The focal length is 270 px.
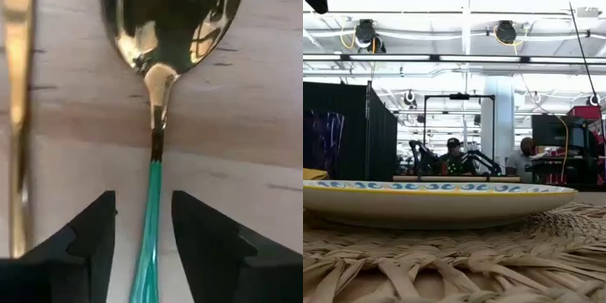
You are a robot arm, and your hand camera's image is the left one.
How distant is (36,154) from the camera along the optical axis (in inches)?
4.10

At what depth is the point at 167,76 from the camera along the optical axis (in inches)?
3.77

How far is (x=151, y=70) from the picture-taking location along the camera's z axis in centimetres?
9.4

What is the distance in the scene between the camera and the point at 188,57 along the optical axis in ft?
0.307

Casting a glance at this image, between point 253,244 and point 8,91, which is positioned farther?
point 8,91

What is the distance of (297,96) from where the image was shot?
10.4cm

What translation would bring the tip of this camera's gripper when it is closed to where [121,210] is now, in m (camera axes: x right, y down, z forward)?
(-0.009, 0.006, 0.006)

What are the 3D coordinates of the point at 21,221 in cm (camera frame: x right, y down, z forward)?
(-5.8, 3.1, 11.4)

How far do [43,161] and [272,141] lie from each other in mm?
89

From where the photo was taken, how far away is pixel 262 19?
94 millimetres

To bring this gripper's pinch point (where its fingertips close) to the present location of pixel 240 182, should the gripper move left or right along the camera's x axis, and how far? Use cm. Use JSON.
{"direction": "right", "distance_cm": 3.9}

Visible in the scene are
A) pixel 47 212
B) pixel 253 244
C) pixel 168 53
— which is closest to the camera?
pixel 253 244

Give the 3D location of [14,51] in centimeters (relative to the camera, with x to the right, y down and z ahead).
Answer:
(-4.8, -3.5, 9.0)

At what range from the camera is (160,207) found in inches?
4.57

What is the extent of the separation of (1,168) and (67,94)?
0.042 metres

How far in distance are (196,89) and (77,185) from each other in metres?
0.060

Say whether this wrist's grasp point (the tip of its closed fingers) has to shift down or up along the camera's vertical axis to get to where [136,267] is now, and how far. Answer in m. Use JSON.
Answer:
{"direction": "down", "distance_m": 0.034}

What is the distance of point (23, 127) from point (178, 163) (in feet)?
0.205

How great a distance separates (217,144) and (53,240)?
0.231 ft

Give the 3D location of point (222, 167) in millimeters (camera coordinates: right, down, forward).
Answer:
(27, 6, 112)

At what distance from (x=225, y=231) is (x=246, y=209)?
51 millimetres

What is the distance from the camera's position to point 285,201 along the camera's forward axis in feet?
0.389

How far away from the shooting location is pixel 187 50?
0.093 meters

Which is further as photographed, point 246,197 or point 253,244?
point 246,197

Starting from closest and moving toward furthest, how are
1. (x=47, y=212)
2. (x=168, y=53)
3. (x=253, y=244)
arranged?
(x=253, y=244)
(x=168, y=53)
(x=47, y=212)

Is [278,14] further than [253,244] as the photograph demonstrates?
Yes

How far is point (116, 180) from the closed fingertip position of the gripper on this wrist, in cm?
1.3
